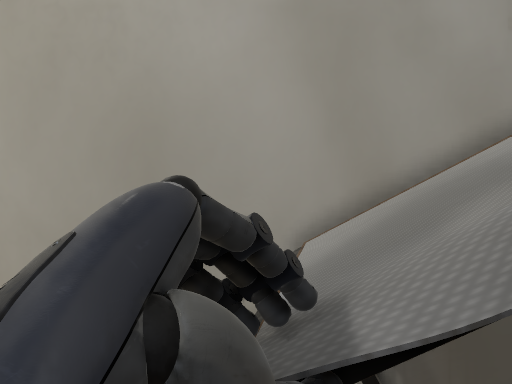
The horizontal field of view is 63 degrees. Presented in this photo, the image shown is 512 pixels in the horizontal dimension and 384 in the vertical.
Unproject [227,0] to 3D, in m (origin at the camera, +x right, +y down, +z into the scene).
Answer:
(-0.045, -0.301, 0.659)

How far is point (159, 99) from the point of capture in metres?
0.684

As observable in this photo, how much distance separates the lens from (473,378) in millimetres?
604

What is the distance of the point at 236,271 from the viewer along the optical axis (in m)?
0.194

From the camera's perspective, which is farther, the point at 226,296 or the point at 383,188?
the point at 383,188

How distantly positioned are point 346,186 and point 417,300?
468mm

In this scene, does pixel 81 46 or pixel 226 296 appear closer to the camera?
pixel 226 296

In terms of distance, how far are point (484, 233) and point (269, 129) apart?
0.483 m

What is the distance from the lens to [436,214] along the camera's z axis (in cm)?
29.4

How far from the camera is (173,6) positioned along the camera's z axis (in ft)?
2.218

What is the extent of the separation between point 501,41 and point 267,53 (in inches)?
13.07

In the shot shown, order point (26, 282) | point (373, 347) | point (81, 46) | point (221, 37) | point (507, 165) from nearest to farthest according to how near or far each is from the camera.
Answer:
point (26, 282), point (373, 347), point (507, 165), point (221, 37), point (81, 46)

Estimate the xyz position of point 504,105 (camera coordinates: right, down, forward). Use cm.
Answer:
(34.9, -12.1, 58.8)

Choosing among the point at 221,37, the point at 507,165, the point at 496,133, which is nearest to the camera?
the point at 507,165

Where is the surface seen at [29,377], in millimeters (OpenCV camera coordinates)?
(-37, 31, 69)

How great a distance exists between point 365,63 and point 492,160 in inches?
10.96

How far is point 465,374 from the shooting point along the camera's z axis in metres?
0.606

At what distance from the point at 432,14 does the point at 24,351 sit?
669mm

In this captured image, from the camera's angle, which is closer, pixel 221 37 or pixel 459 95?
pixel 459 95

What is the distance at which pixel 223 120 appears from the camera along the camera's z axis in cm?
66.5

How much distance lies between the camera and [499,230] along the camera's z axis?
0.608 feet

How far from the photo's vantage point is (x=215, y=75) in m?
0.666

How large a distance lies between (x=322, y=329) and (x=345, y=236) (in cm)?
24.2
